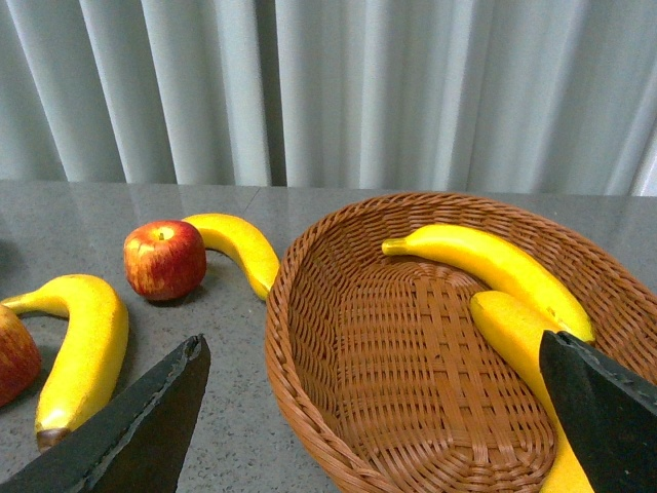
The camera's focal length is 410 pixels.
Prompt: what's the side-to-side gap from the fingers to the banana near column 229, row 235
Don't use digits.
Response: left four inches

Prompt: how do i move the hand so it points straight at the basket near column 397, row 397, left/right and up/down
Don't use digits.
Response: right one inch and down six inches

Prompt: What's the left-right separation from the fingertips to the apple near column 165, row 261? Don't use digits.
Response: left six inches

